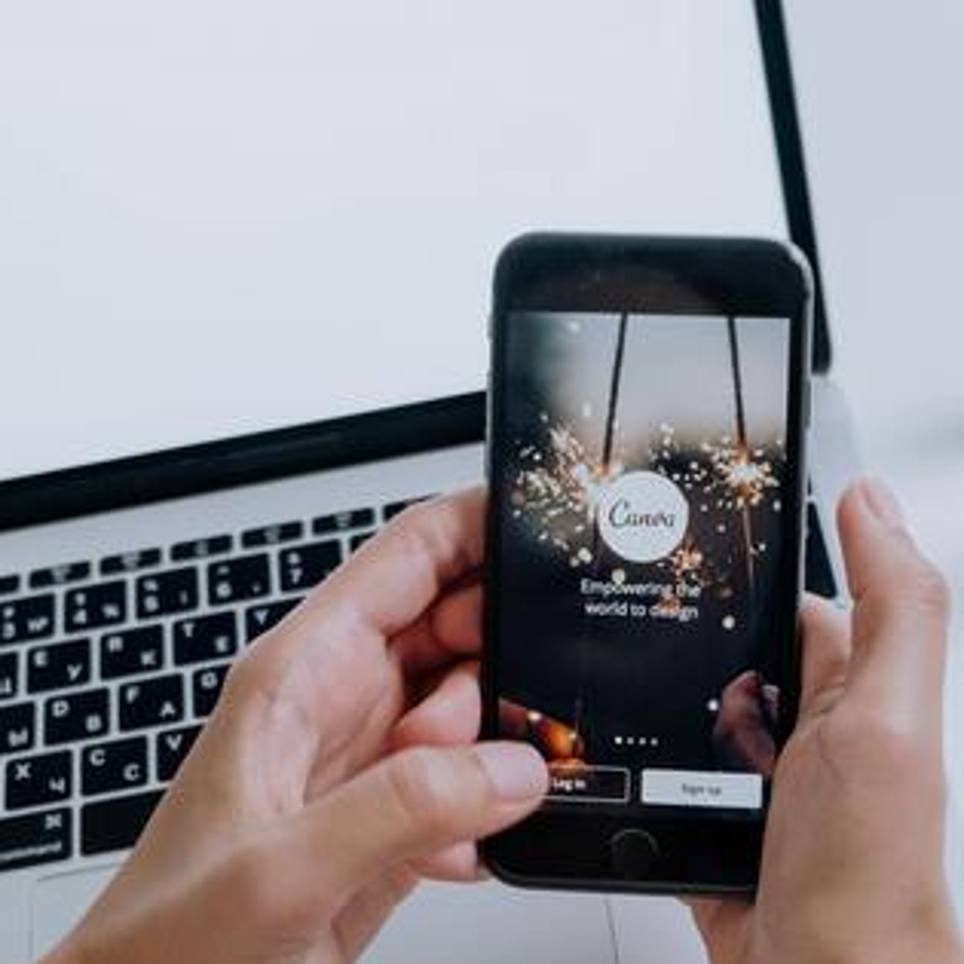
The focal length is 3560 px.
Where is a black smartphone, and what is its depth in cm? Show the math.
Position in the image: (647, 549)
Edges: (635, 885), (653, 237)
Span in the image = sqrt((653 - 635)**2 + (885 - 237)**2) = 648 px
True span ~ 13.7 cm
Distance = focal length * true span / span in the image = 3560 * 13.7 / 648 = 75.3 cm
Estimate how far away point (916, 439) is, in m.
0.877
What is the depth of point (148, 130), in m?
0.825
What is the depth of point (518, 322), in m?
0.755
